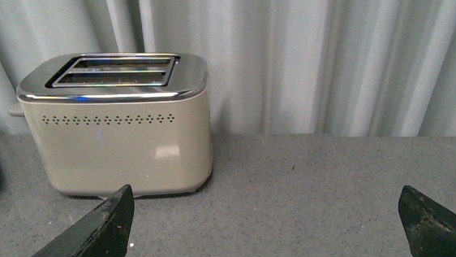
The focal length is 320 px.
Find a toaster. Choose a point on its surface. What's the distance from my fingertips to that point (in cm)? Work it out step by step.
Where the fingertips would meet: at (258, 193), depth ≈ 10.0 cm
Toaster: at (116, 120), depth ≈ 41.4 cm
Ahead = object depth - fingertip depth = 41.4 - 10.0 = 31.4 cm
Right of the fingertips ≈ -15.8 cm
Down from the fingertips ≈ -2.3 cm
Straight-line distance = √(ahead² + right² + down²) = √(31.4² + (-15.8)² + (-2.3)²) = 35.2 cm
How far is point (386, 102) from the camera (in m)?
0.660
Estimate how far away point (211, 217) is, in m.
0.467
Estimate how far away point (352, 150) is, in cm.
61.3
